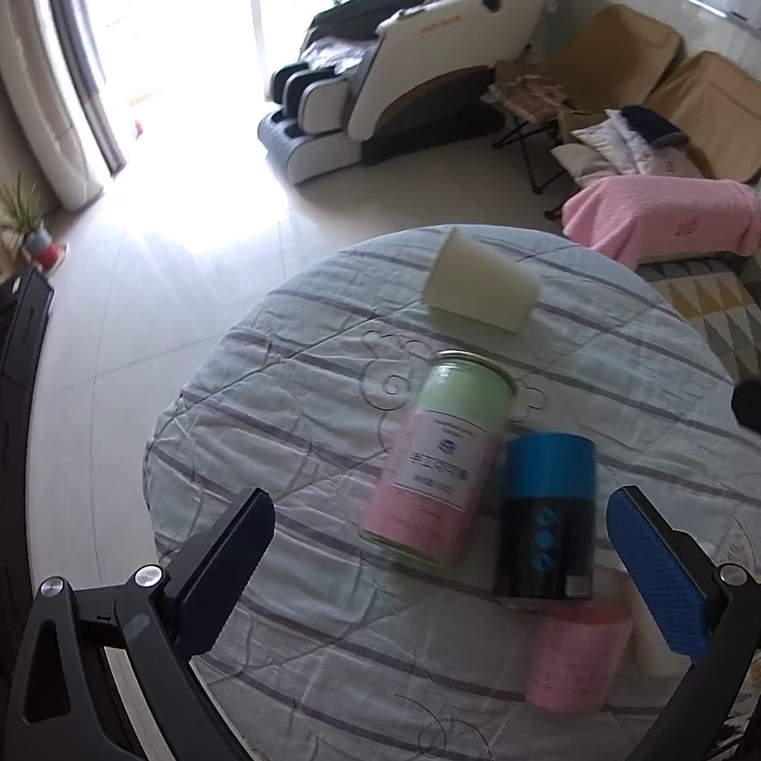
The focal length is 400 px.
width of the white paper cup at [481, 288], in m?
0.06m
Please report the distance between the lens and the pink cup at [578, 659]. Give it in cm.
19cm
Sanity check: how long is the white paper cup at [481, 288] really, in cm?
9cm
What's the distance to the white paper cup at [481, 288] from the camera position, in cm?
31cm
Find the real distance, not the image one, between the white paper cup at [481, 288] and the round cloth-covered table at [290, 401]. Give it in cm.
18cm
